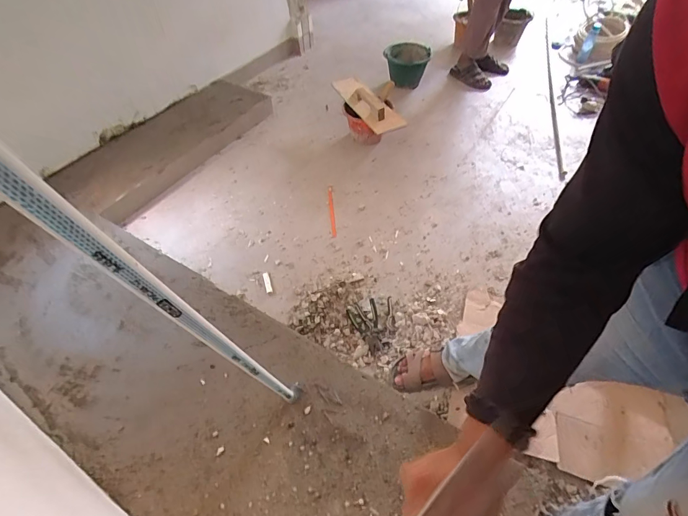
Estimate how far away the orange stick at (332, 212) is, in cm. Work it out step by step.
Edges: (329, 186), (334, 237)
Real size ≈ 20.8 cm
Apparent size = sqrt((334 - 329)^2 + (237 - 186)^2) = 51 px
Focal length ≈ 380 px
Distance = focal length * real size / apparent size = 380 * 20.8 / 51 = 155.0 cm
